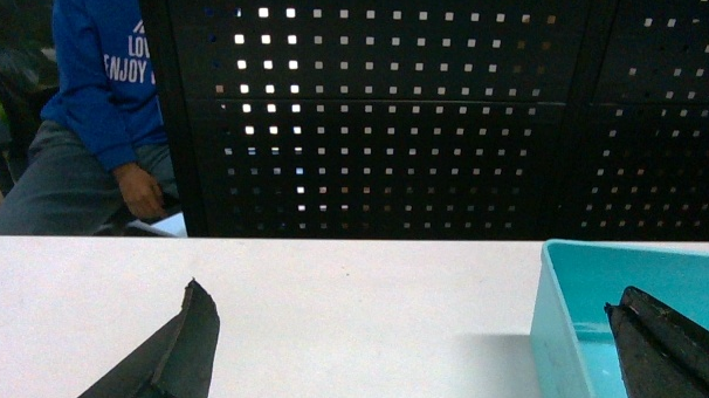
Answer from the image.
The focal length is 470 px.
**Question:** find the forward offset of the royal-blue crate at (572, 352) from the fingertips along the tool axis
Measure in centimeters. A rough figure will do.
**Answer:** 13

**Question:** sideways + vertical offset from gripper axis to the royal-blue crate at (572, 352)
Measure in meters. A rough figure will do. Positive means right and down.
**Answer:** (+0.12, +0.16)

